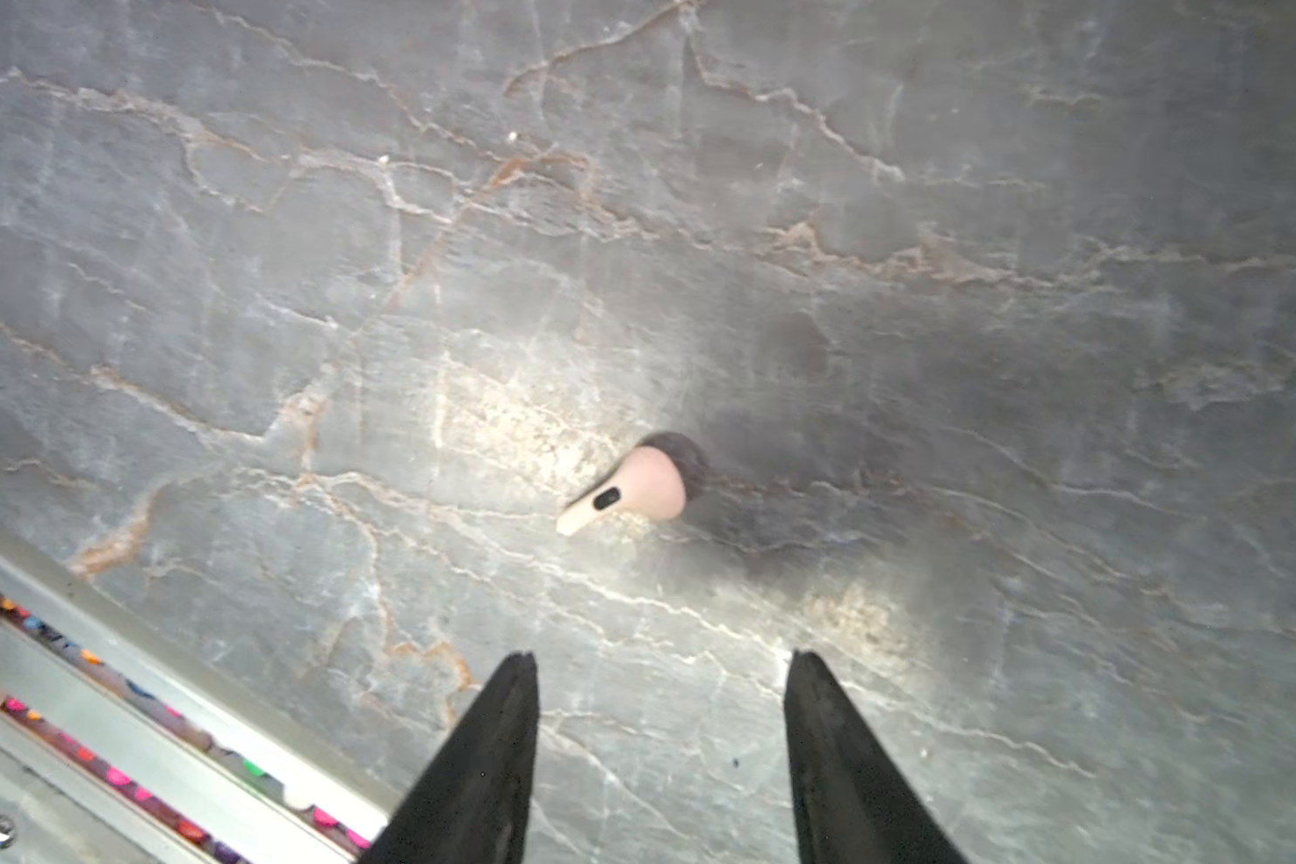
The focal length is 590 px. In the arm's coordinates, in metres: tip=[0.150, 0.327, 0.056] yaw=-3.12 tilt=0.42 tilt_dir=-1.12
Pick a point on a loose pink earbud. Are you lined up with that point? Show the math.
Loose pink earbud: pixel (636, 493)
Spot straight below the gripper: (695, 564)
Error right in the picture ≈ -0.014 m
Error up in the picture ≈ 0.016 m
Picture right, in the arm's axes = (cos(yaw), sin(yaw)) = (cos(-3.12), sin(-3.12)) = (-1.000, -0.022)
Picture up, in the arm's axes = (-sin(yaw), cos(yaw)) = (0.022, -1.000)
Move = error right * picture right + error up * picture up = -0.014 * (-1.000, -0.022) + 0.016 * (0.022, -1.000) = (0.014, -0.016) m
Target = tip + move = (0.150, 0.327) + (0.014, -0.016) = (0.164, 0.311) m
Length of the move = sqrt(0.014^2 + (-0.016)^2) = 0.021 m
Lined up (within 0.02 m)? 0.021 >= 0.02, so no
